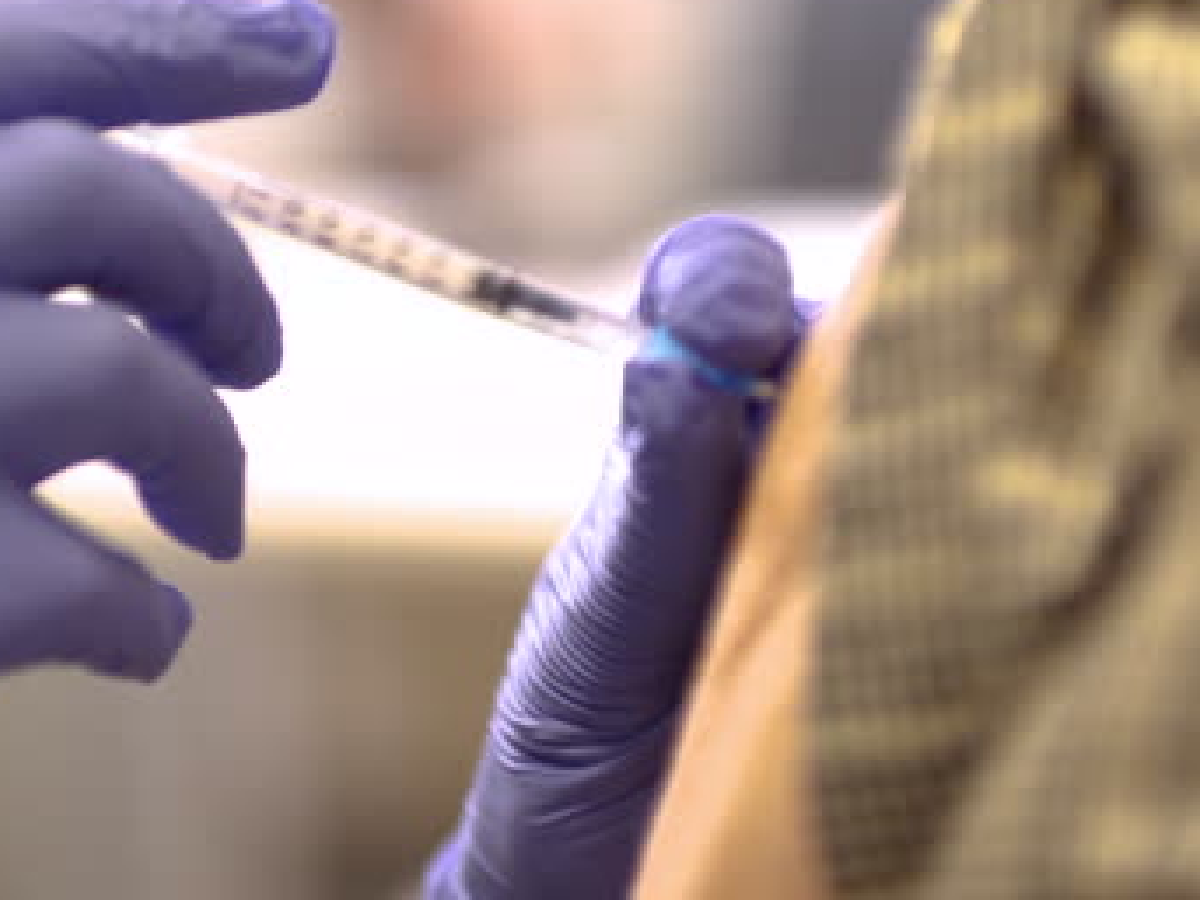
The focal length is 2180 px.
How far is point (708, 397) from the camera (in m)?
0.233
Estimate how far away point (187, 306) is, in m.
0.263
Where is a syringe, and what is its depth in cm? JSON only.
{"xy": [425, 264], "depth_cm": 27.8}
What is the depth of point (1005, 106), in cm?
19.6
